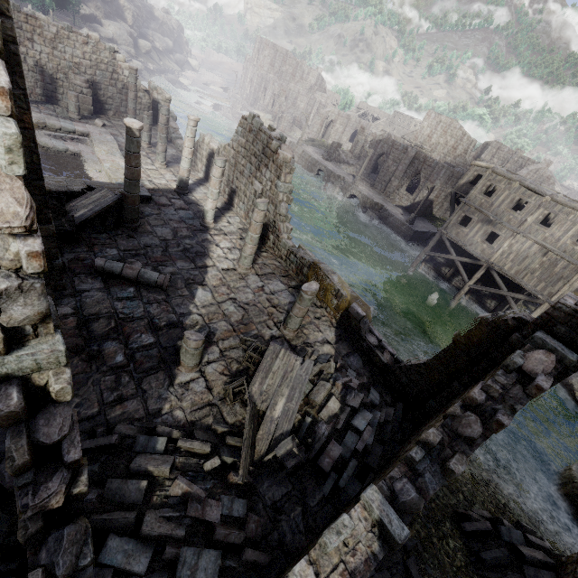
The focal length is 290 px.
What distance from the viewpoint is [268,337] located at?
10.2m

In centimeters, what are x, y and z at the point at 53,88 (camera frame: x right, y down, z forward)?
(-1609, -1368, 1977)

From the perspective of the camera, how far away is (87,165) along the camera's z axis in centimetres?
1568

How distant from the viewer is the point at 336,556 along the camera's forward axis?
4.25 meters

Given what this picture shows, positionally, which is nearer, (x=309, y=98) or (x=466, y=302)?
(x=466, y=302)

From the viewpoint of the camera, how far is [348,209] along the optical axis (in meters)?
36.4

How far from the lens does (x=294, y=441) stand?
688 centimetres

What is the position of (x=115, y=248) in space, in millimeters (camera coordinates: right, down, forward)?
(-6471, -1496, 10758)

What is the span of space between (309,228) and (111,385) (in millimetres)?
23331

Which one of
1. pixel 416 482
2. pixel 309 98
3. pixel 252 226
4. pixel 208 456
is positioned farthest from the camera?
pixel 309 98

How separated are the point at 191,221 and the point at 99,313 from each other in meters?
7.11

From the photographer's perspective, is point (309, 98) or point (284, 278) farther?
point (309, 98)

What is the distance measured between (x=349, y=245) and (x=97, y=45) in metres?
24.2

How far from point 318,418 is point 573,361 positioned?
5840mm

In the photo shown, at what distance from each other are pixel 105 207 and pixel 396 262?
25.0 metres

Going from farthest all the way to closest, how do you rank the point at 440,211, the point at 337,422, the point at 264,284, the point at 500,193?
1. the point at 440,211
2. the point at 500,193
3. the point at 264,284
4. the point at 337,422

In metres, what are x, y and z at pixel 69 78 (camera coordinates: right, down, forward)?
(-14.96, -14.34, 19.66)

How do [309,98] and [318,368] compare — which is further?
[309,98]

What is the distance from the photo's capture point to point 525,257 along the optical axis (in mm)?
21125

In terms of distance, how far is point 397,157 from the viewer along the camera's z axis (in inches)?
1565

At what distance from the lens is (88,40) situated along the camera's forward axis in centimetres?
1927

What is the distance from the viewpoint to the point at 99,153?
16.0 meters

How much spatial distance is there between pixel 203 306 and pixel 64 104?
847 inches
